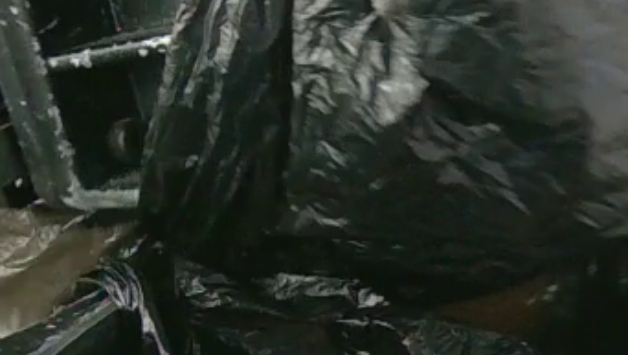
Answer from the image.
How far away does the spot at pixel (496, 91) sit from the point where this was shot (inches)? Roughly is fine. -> 4
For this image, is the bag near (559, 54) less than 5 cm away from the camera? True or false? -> false
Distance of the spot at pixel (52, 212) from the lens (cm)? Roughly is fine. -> 14
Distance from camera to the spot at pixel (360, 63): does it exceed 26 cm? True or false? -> false
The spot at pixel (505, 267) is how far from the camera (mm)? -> 113
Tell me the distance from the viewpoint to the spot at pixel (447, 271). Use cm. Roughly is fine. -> 11
